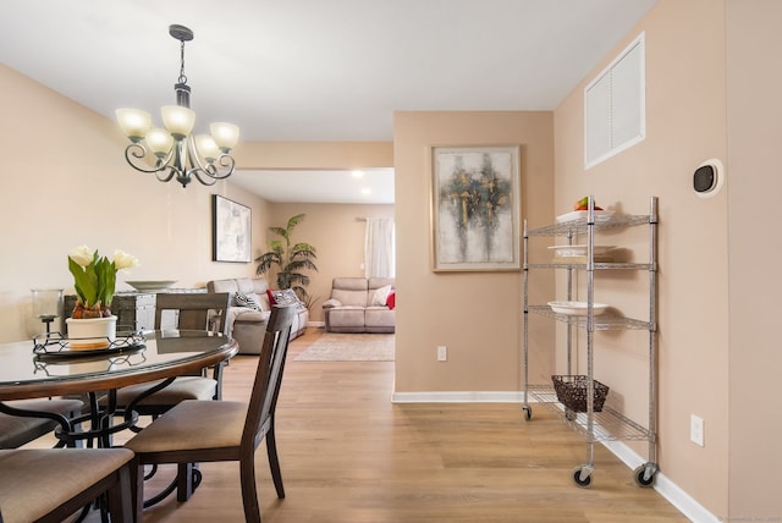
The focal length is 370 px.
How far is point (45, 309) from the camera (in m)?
2.561
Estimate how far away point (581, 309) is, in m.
2.189
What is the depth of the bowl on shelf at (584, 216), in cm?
206.2
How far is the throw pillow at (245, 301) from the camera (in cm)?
523.0
